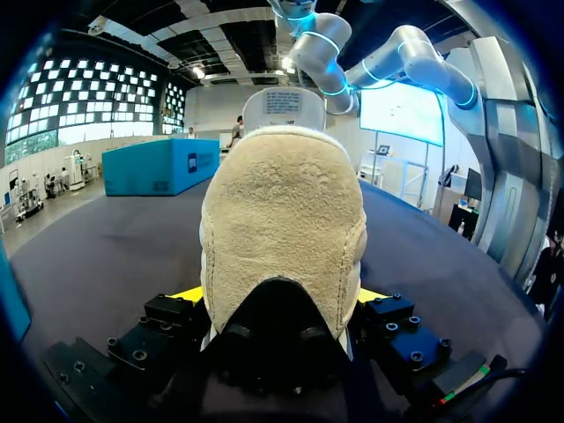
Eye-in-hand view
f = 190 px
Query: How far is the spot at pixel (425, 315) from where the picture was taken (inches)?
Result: 4.2 inches
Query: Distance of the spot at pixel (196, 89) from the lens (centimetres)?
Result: 537.5 centimetres
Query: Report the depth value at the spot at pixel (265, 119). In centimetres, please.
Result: 14.0 centimetres
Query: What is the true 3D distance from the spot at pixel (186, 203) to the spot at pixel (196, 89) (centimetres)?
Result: 755.7 centimetres
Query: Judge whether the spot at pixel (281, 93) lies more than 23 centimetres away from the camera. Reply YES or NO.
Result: NO
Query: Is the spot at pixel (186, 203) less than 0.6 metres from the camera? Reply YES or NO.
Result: YES
